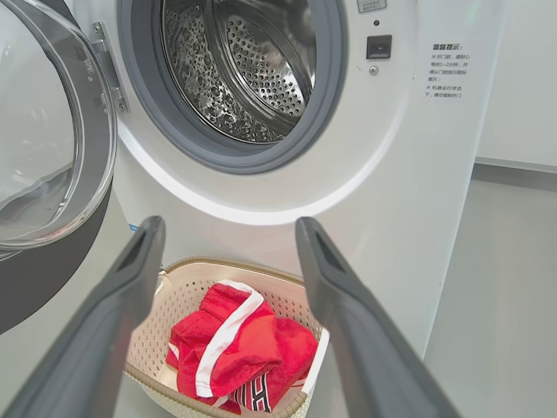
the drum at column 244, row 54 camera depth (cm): 66.1
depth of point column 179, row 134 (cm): 45.7
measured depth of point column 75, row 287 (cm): 71.0
